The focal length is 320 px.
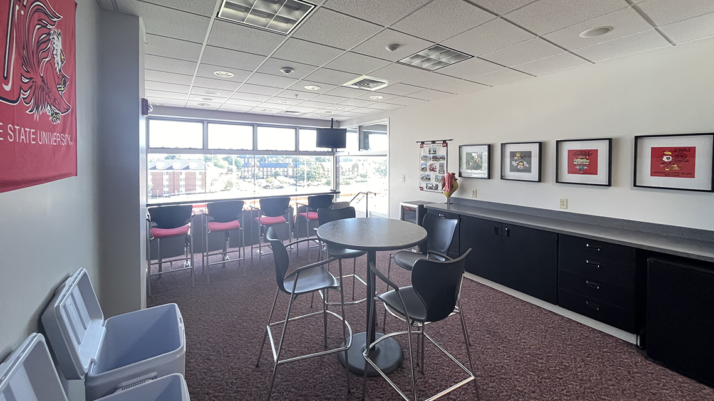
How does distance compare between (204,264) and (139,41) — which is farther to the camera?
(204,264)

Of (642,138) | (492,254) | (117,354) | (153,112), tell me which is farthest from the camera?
(153,112)

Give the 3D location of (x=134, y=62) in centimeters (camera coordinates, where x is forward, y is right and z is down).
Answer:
(236, -166, -103)

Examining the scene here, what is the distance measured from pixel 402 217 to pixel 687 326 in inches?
148

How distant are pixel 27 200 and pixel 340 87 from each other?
149 inches

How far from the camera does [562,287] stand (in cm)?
317

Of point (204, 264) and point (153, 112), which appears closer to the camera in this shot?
point (204, 264)

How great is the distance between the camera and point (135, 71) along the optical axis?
7.78ft

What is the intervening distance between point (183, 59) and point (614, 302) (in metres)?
4.70

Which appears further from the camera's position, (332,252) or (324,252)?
(324,252)

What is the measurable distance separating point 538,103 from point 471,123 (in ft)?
3.11

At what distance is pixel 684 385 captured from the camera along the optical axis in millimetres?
2180

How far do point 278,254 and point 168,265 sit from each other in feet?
11.9

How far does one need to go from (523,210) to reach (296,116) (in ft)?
16.8

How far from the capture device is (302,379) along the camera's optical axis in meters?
2.23

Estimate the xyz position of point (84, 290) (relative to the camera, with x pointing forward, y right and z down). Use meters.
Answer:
(1.68, -1.45, 0.48)

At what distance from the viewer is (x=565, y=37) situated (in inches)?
103

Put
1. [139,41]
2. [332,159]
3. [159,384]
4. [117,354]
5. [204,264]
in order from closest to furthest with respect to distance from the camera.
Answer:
[159,384] < [117,354] < [139,41] < [204,264] < [332,159]

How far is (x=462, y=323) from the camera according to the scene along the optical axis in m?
2.09

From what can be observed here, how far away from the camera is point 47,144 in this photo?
3.90 ft

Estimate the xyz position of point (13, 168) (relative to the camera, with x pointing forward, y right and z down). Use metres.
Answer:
(0.95, -1.04, -0.10)

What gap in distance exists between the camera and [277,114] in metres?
7.00

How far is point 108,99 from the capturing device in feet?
7.52
